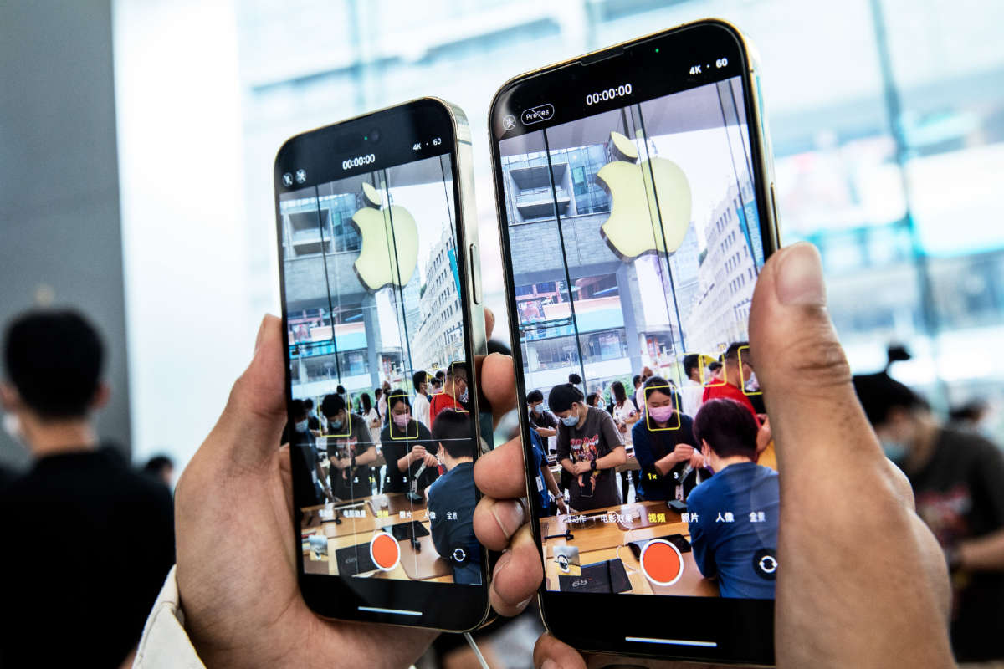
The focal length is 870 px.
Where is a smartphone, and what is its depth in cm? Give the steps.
Pixel: (382, 366)
Endpoints: (375, 114), (395, 623)
Size in the image = √((395 - 375)² + (623 - 114)²) = 509 px
Real size ≈ 14.4 cm
Depth = focal length · real size / size in the image = 870 · 14.4 / 509 = 24.6 cm
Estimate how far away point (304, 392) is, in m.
0.259
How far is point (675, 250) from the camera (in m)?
0.210
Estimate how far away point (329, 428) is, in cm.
25.6
